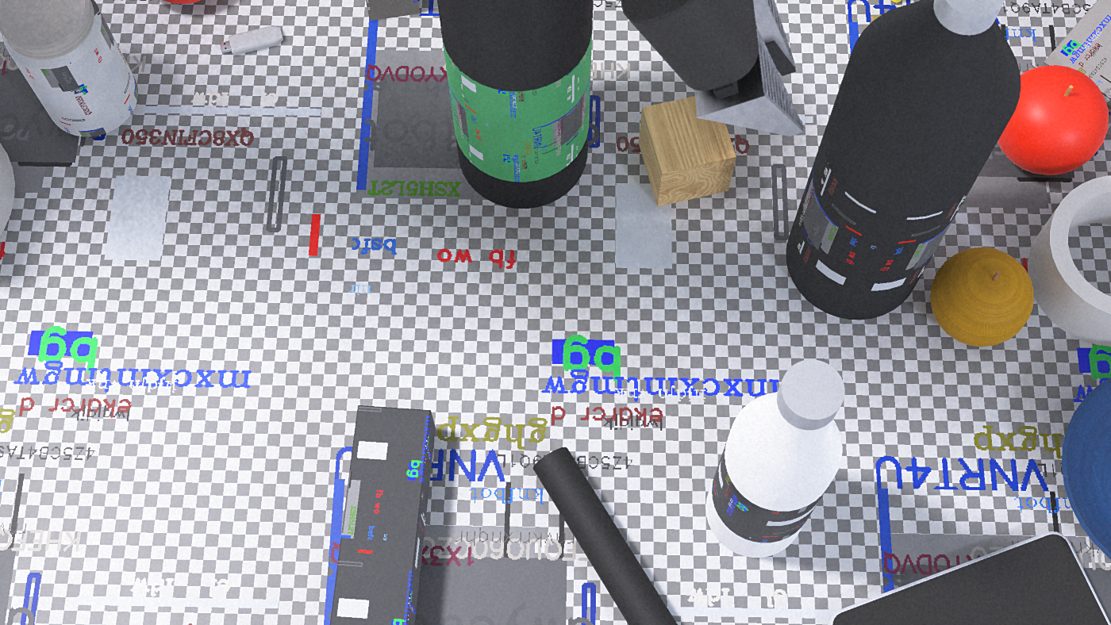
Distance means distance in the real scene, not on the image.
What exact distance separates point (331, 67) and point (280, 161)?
79 mm

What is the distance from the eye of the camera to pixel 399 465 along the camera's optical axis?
2.948 feet

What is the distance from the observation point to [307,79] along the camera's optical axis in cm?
104.0

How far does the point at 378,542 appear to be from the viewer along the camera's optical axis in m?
0.882

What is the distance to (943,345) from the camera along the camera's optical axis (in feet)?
3.170

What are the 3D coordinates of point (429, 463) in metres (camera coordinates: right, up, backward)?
(-0.077, -0.093, -0.925)

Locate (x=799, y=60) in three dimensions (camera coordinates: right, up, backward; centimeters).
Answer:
(16.9, 17.5, -104.4)

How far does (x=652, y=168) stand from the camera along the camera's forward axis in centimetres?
98.8

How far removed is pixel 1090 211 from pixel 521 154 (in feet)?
1.223

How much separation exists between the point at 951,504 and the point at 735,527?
0.496ft

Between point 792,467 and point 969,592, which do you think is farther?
point 969,592

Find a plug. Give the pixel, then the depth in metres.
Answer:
(252, 40), 1.043 metres

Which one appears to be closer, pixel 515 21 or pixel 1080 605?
pixel 515 21

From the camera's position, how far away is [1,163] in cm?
98.2

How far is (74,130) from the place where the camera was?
1.010 meters

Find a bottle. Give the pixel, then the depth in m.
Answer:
(778, 462), 0.766 m

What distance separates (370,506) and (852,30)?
47.4cm

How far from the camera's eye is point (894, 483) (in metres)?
0.933
